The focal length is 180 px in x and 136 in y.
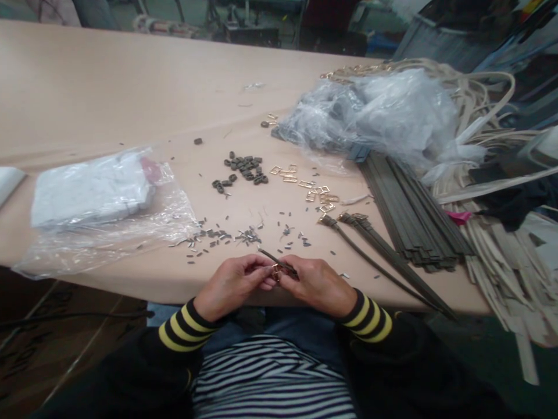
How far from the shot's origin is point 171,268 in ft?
0.887

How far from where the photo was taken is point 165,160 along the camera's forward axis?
39.7 cm

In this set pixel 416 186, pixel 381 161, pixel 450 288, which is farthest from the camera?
pixel 381 161

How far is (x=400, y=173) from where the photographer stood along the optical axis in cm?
40.3

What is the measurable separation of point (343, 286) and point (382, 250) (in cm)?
15.3

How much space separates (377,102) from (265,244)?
0.442 metres

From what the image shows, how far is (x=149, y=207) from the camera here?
32.8 cm

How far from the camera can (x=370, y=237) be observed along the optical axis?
33.5 centimetres

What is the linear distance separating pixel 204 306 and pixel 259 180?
0.293 metres

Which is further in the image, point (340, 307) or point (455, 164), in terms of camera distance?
point (455, 164)

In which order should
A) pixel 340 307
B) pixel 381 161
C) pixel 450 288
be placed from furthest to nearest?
pixel 381 161, pixel 450 288, pixel 340 307

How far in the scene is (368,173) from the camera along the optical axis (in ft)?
1.389

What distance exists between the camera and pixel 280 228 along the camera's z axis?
0.331m

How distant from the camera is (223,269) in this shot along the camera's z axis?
22.2cm

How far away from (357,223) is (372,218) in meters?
0.053

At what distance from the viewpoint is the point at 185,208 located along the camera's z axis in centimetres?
33.4

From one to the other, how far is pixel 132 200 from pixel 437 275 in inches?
20.73

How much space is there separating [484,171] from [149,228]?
61.2 centimetres

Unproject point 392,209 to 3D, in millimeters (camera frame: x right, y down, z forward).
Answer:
(216, 0, 364)

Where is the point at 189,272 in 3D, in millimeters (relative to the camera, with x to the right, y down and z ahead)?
(-137, 128, 272)

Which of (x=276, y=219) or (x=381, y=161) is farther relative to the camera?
(x=381, y=161)

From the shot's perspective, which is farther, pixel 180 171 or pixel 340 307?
pixel 180 171

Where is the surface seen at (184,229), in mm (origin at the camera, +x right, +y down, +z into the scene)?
(-164, 46, 310)
